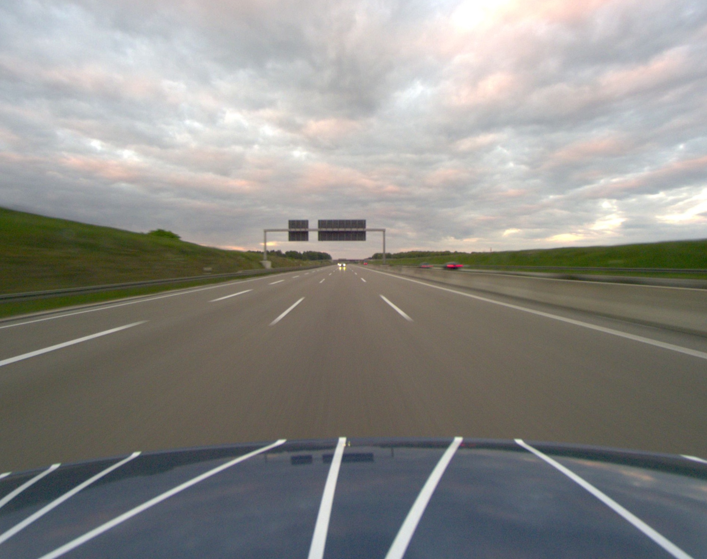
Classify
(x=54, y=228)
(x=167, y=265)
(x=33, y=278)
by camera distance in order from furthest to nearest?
(x=167, y=265), (x=54, y=228), (x=33, y=278)

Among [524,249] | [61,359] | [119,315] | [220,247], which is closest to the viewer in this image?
[61,359]

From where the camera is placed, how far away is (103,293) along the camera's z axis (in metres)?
15.9

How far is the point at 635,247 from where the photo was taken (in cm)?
3902

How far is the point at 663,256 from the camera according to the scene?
112ft

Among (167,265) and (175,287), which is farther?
(167,265)

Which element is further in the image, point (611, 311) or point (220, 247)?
point (220, 247)

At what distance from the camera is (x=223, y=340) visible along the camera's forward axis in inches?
300

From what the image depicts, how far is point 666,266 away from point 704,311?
3414 centimetres

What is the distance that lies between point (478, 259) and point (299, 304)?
70269mm

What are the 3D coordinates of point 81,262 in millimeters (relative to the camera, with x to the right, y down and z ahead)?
(-16827, -1048, 20601)

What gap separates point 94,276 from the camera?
1997 cm

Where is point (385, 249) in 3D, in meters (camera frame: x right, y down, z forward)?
(5.84, -5.75, 64.99)

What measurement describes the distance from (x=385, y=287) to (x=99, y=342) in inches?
608

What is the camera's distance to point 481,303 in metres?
12.8

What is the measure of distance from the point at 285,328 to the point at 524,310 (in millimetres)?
7232

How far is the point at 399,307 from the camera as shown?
39.7ft

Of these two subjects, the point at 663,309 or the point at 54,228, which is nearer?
the point at 663,309

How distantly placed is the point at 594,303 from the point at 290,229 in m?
58.9

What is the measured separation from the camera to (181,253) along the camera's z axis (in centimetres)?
3590

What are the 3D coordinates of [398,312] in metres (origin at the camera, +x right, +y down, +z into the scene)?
(1.37, 1.01, 10.81)

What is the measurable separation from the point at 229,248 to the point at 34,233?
36.4 m

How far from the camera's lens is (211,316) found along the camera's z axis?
11.2 m
